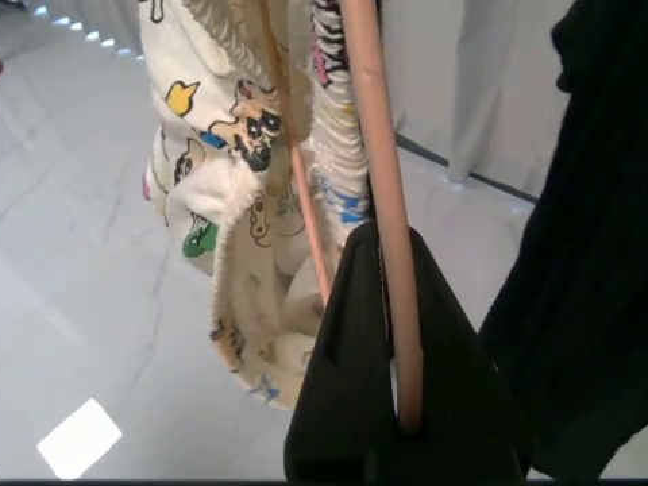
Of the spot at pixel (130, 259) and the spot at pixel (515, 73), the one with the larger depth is the spot at pixel (130, 259).
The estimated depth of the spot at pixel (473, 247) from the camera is 4.4 ft.
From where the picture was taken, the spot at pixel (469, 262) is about 4.3 ft away.
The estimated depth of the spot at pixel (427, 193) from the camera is 5.0 ft.
